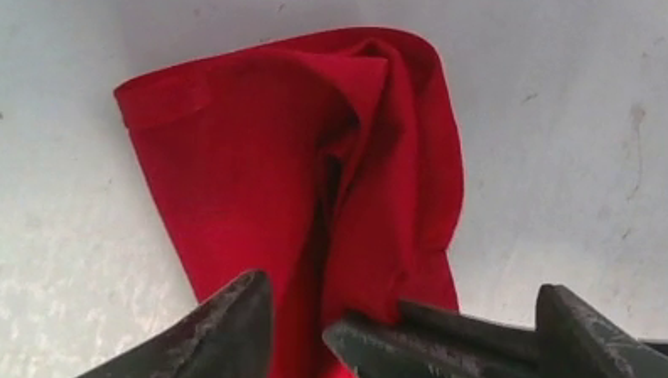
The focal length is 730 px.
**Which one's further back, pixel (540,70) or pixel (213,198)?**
pixel (540,70)

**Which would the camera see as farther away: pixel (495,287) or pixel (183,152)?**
pixel (495,287)

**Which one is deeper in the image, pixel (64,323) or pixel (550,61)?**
pixel (550,61)

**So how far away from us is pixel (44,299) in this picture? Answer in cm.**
approx. 18.2cm

